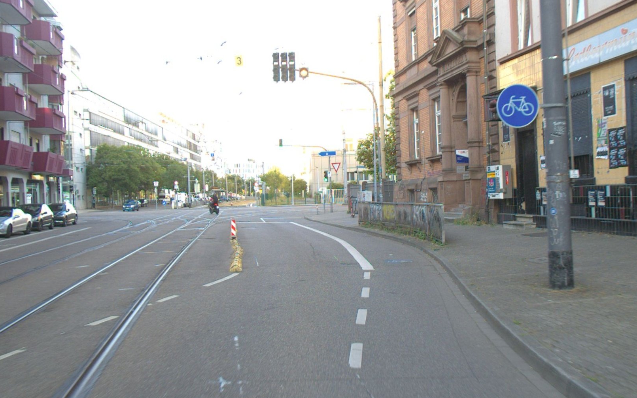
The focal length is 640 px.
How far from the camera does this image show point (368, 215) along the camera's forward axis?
27.7m

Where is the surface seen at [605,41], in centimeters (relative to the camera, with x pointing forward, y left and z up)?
(1507, -680, 356)

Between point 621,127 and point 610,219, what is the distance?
2.10 meters

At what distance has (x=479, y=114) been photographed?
2236cm

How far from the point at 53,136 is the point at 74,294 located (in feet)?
129

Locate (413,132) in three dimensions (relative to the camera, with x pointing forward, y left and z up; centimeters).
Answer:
(3045, -452, 305)

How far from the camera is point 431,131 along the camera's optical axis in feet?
90.2

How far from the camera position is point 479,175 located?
2219 cm

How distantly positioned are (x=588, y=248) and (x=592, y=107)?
4359mm

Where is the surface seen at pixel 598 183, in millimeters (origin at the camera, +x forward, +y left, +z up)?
(15876, -6963, 359)

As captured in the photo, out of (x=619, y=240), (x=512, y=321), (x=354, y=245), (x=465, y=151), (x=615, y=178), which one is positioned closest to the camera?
(x=512, y=321)

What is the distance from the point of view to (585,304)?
797 centimetres

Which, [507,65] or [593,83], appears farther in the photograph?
[507,65]

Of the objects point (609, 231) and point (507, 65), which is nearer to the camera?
point (609, 231)

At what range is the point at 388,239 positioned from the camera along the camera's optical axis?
2244 centimetres

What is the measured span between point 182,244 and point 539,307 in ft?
52.0

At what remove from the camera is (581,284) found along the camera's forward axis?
374 inches

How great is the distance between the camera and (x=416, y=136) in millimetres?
30392

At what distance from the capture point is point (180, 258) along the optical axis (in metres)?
16.8

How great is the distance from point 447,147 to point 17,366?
816 inches

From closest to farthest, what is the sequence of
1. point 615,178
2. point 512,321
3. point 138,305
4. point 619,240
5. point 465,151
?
point 512,321
point 138,305
point 619,240
point 615,178
point 465,151

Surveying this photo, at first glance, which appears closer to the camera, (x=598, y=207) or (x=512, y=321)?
(x=512, y=321)

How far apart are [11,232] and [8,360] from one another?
27.5 meters
